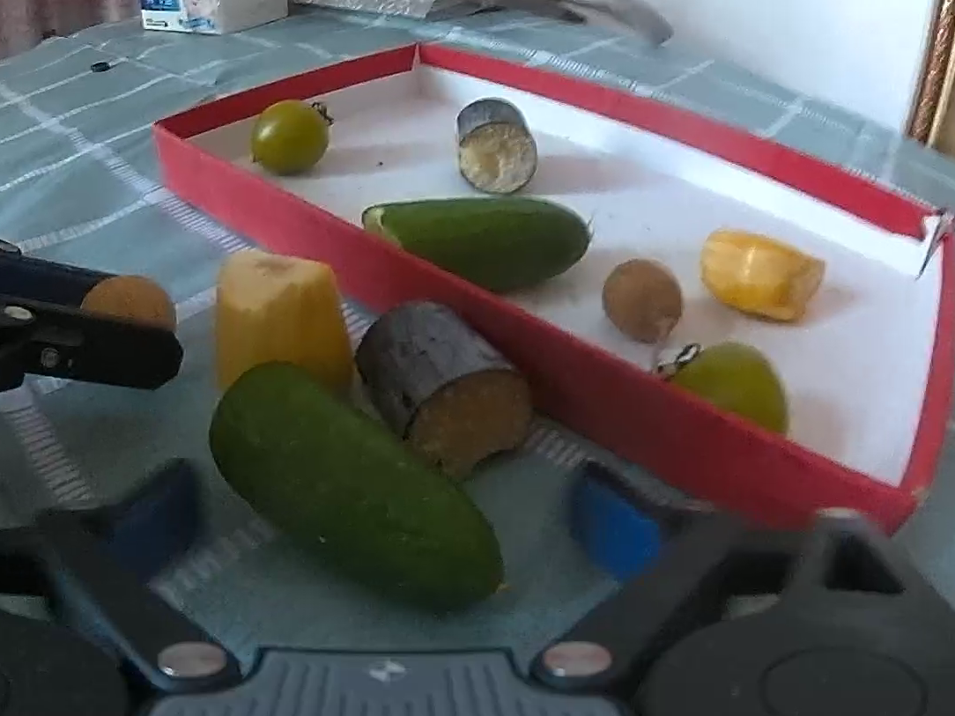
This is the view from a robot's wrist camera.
Prompt: Which way should the yellow chunk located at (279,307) slide to get farther from the centre of the photo, left or right?
Response: Left.

Prompt: If the arm is centered on the yellow chunk and needs to be centered on the green fruit located at (729,375), does it move right or left in the camera view?
Response: Right.

Prompt: To centre the tray located at (656,176) in the shot, which way should the camera pan, right or left?
Response: Right.

Prompt: Of two statements, 'the green fruit located at (729,375) is left of the centre' and 'the green fruit located at (729,375) is right of the centre', which is false, the first or the second?
Response: The first.

Prompt: If you index the photo as a matrix with rows counted from the top, does the yellow chunk sit in an earlier row than the green cucumber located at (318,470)?
Response: Yes.

Prompt: A person stands in front of the camera, facing it. Which of their hands, right or left, is farther from the tray located at (656,176)?
Response: Right.

